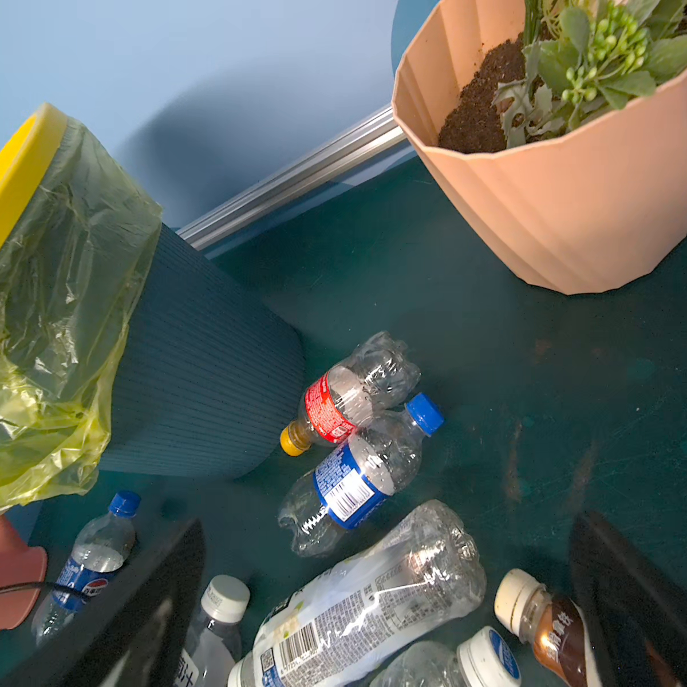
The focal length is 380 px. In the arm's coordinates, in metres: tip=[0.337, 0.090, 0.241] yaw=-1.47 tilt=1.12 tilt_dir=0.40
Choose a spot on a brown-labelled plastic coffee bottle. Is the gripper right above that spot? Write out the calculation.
Brown-labelled plastic coffee bottle: pixel (544, 619)
Spot straight below the gripper: (547, 561)
Error right in the picture: about -0.002 m
Error up in the picture: about -0.028 m
Picture right, in the arm's axes = (cos(yaw), sin(yaw)) = (cos(-1.47), sin(-1.47)) = (0.101, -0.995)
Picture up, in the arm's axes = (-sin(yaw), cos(yaw)) = (0.995, 0.101)
Move = error right * picture right + error up * picture up = -0.002 * (0.101, -0.995) + (-0.028) * (0.995, 0.101) = (-0.028, -0.001) m
Goal = tip + move = (0.337, 0.090) + (-0.028, -0.001) = (0.309, 0.089) m
Distance to move = sqrt((-0.028)^2 + (-0.001)^2) = 0.028 m
Lined up (within 0.02 m)? 0.028 >= 0.02, so no
